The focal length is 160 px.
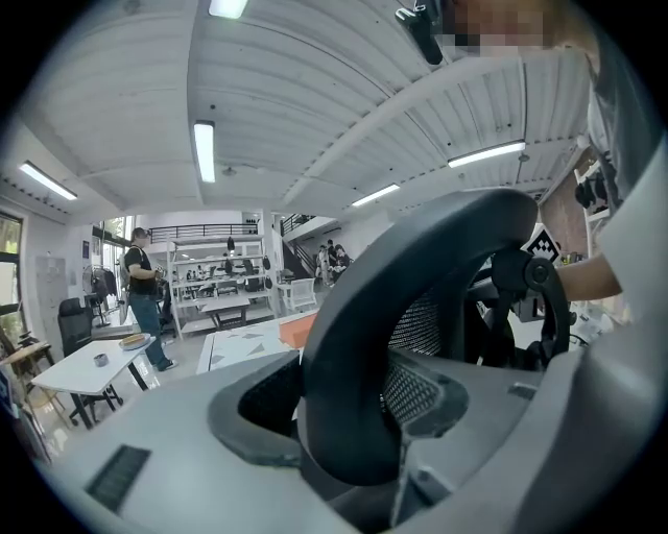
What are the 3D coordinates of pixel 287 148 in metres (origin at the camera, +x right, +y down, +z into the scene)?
(-0.717, -1.786, 1.949)

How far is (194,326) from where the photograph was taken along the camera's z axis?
2367mm

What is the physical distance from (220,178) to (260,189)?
0.890 metres

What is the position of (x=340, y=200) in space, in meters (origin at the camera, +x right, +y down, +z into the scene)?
(0.134, -1.913, 4.208)

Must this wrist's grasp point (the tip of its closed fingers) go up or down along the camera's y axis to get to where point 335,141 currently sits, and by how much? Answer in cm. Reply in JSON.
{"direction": "up", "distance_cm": 189.7}

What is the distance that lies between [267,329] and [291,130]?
2281mm

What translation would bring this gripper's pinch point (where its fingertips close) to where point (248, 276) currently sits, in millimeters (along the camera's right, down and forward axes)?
(-1778, 112, 2858)

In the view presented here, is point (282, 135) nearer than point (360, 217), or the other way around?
point (282, 135)

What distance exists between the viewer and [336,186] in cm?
319.1

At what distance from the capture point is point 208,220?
20.652ft

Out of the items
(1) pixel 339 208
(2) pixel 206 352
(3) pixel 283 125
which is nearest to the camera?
(2) pixel 206 352

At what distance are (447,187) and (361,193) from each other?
2.260 meters

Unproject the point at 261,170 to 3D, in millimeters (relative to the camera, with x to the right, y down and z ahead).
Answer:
(-1113, -1474, 2005)

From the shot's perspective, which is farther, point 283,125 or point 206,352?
point 283,125

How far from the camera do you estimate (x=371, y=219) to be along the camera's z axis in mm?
4840

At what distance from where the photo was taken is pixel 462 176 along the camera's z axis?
270.9 centimetres

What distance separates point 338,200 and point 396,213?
1.990 m

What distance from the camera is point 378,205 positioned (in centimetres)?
464.7

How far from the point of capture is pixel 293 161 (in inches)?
89.83

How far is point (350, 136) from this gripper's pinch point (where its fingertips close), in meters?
2.404

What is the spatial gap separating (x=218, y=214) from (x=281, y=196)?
5412 mm

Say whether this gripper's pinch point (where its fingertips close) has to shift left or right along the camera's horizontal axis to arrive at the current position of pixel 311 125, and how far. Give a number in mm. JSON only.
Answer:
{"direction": "left", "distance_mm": 316}

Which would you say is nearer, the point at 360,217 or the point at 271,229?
the point at 271,229

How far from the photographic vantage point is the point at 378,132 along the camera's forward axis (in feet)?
5.718

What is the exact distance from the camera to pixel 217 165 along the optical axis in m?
1.910

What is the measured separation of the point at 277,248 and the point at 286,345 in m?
5.538

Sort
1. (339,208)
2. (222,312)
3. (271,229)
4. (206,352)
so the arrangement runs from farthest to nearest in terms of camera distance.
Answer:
(339,208)
(271,229)
(222,312)
(206,352)
